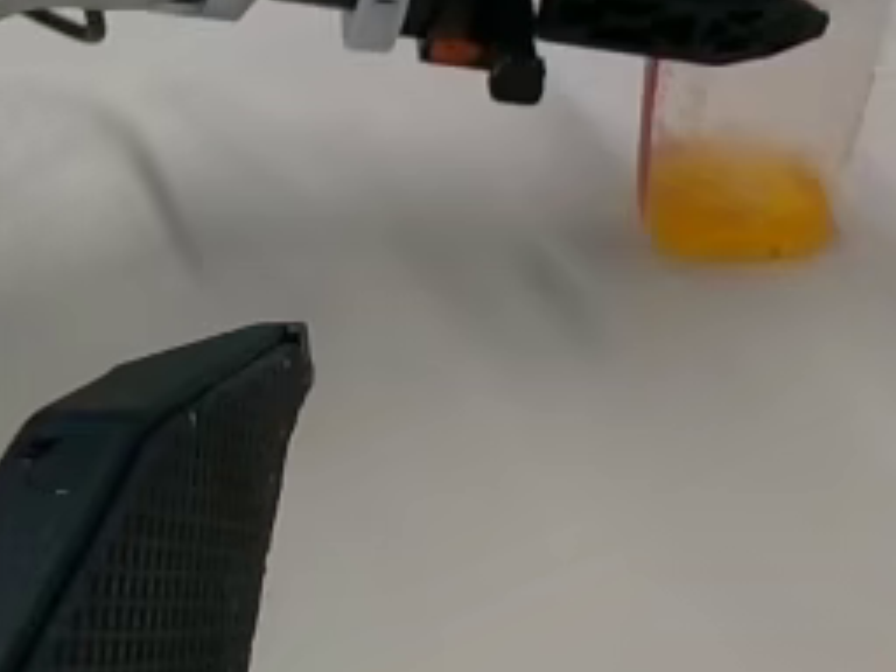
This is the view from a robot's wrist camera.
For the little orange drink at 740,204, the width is 0.03 metres.
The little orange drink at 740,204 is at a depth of 0.40 metres.
